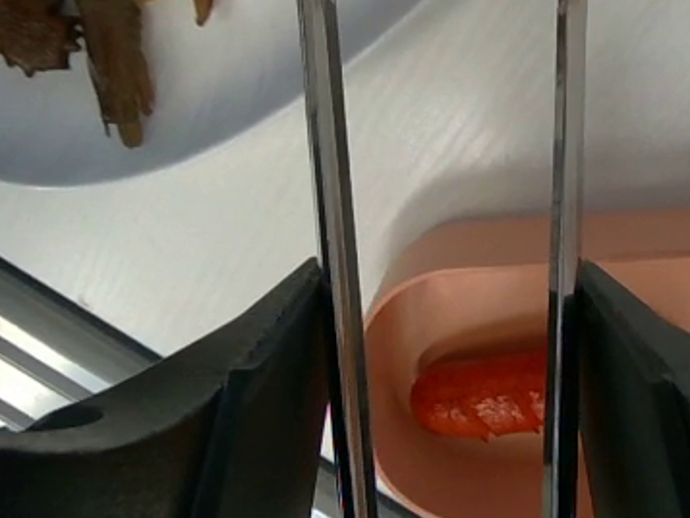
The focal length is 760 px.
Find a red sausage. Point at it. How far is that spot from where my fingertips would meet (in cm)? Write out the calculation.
Where the fingertips would meet: pixel (448, 277), depth ≈ 14.9 cm
Red sausage: pixel (486, 397), depth ≈ 25.1 cm
Forward = object depth - fingertip depth = 25.1 - 14.9 = 10.2 cm
Right of the fingertips ≈ 1.1 cm
Down from the fingertips ≈ 5.3 cm
Distance = √(forward² + right² + down²) = √(10.2² + 1.1² + 5.3²) = 11.5 cm
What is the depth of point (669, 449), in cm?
7.8
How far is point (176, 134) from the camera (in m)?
0.233
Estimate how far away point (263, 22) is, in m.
0.233
